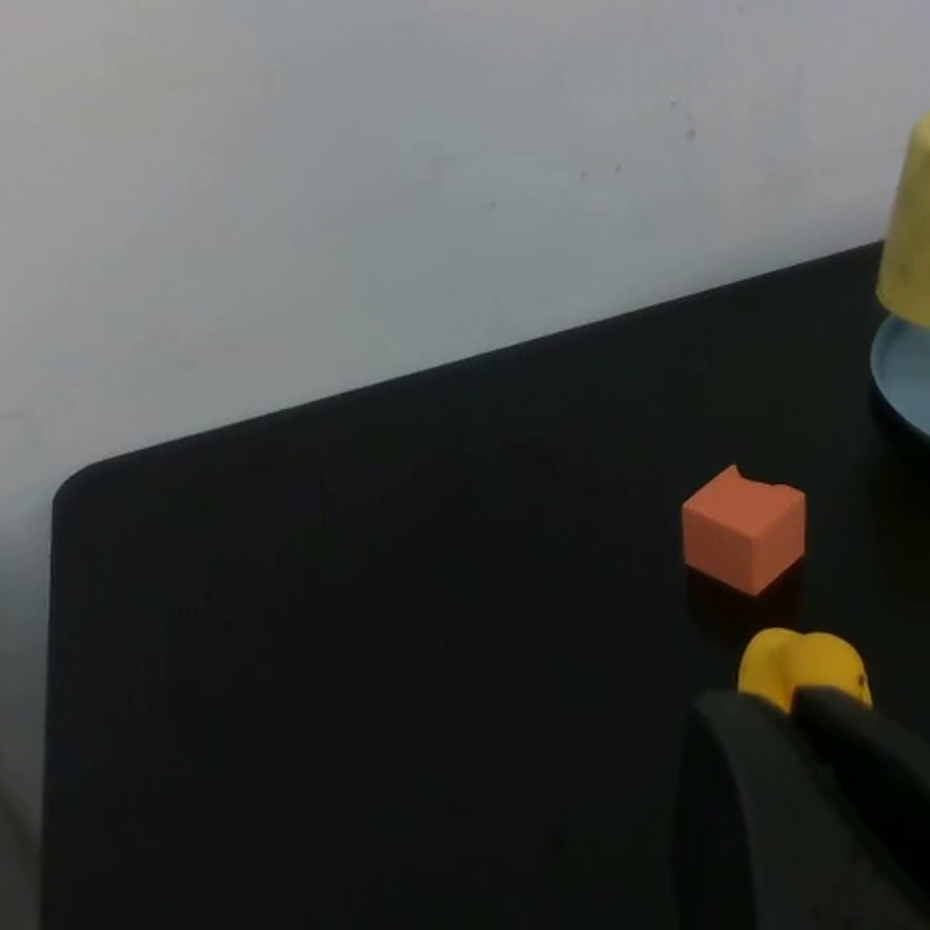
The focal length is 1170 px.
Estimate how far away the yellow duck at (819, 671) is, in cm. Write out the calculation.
Actual span: about 4.8 cm
Endpoints: (739, 671), (865, 671)
Apparent span = 865 - 739 = 126 px
Depth = focal length * actual span / apparent span = 1170 * 4.8 / 126 = 44.6 cm
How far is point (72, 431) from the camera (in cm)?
73.9
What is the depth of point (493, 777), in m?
0.490
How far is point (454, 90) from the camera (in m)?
0.652
